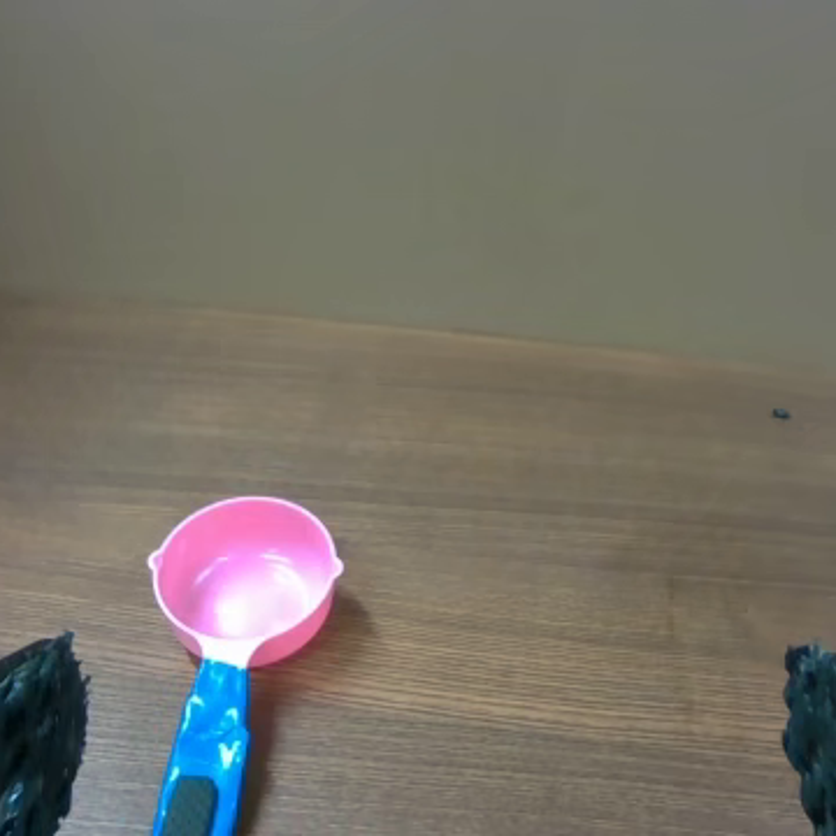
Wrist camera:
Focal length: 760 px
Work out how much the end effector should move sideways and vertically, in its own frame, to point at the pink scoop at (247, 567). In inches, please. Left by 3.5 in, then down by 5.1 in
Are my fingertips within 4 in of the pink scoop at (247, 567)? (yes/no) No
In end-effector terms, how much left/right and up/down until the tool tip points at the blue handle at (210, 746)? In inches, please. Left by 3.2 in, then down by 5.4 in
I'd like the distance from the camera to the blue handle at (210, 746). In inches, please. 9.9 in
